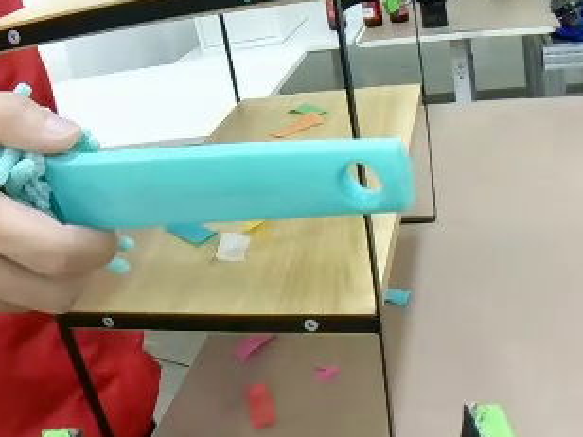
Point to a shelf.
(258, 275)
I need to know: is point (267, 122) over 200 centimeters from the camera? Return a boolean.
false
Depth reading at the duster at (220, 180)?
23.2 centimeters
